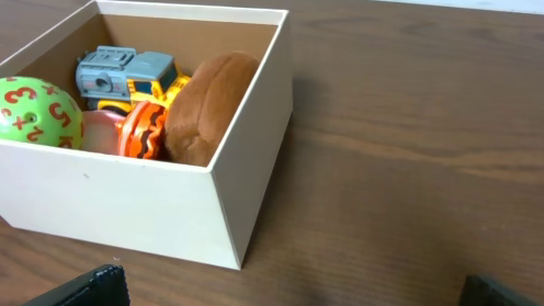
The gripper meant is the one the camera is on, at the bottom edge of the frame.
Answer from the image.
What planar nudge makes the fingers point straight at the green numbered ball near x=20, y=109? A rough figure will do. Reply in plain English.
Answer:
In the wrist camera view, aligning the jaws with the green numbered ball near x=20, y=109 takes a move of 166 mm left and 14 mm up.
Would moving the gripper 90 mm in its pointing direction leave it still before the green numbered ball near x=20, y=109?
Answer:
Yes
